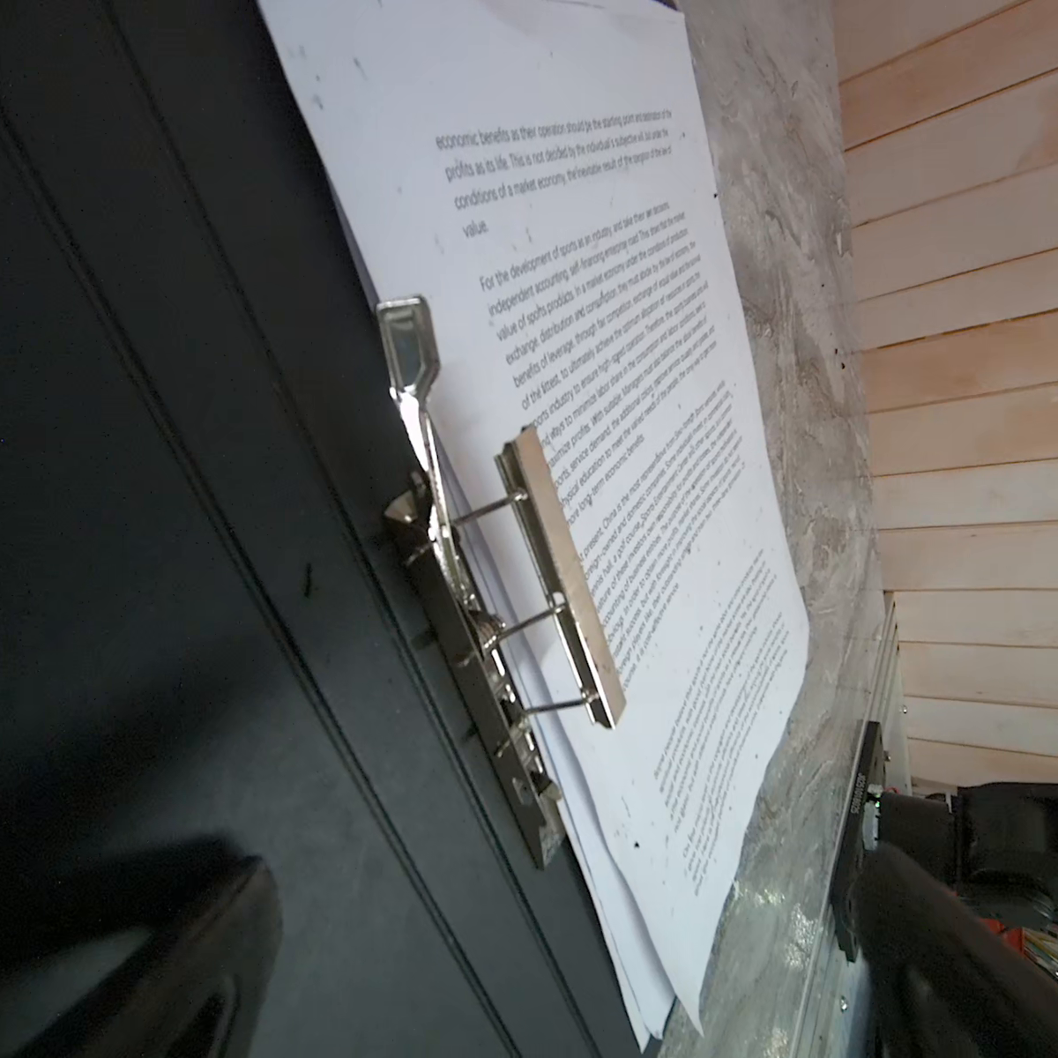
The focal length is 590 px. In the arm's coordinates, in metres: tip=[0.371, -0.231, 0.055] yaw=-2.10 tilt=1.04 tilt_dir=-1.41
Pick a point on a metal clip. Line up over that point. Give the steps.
Metal clip: pixel (559, 577)
Where the gripper would land: (393, 832)
Gap right in the image ≈ 0.021 m
Gap up in the image ≈ 0.048 m
Image right, in the arm's axes = (cos(yaw), sin(yaw)) = (cos(-2.10), sin(-2.10)) = (-0.505, -0.863)
Image up, in the arm's axes = (-sin(yaw), cos(yaw)) = (0.863, -0.505)
Move = gap right × image right + gap up × image up = 0.021 × (-0.505, -0.863) + 0.048 × (0.863, -0.505) = (0.031, -0.042) m
Goal = tip + move = (0.371, -0.231) + (0.031, -0.042) = (0.402, -0.273) m
Distance to move = √(0.031² + (-0.042)²) = 0.052 m
Already lined up (within 0.02 m)? 0.052 ≥ 0.02, so no
